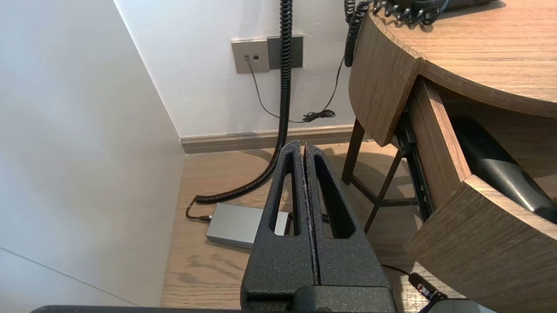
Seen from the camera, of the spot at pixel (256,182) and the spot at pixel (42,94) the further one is the spot at pixel (256,182).
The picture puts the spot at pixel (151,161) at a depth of 67.9 centimeters.
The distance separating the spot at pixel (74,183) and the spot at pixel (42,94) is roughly 13.3 centimeters.
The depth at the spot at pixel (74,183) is 41.8 centimeters.
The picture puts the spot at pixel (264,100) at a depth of 79.9 centimeters.
